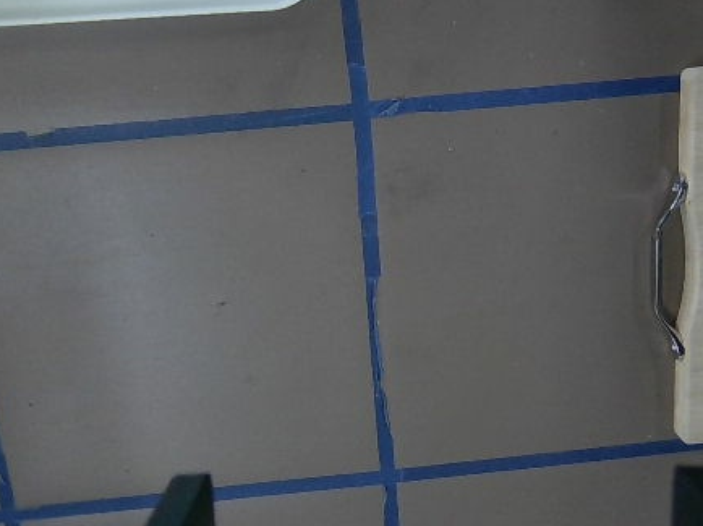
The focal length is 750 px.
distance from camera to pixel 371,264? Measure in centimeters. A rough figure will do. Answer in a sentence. The camera is separated from pixel 371,264 by 45 centimeters.
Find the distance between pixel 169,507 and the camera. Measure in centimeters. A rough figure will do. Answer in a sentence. Looking through the camera, pixel 169,507 is about 13 centimeters away.
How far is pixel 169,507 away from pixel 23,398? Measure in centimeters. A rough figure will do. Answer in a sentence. In the real scene, pixel 169,507 and pixel 23,398 are separated by 38 centimeters, point to point.
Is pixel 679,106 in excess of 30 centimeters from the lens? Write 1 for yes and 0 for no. 1
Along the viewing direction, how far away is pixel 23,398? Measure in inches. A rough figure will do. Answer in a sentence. Pixel 23,398 sits 19 inches from the camera.
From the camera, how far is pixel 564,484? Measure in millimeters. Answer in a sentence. The distance from the camera to pixel 564,484 is 500 millimeters.
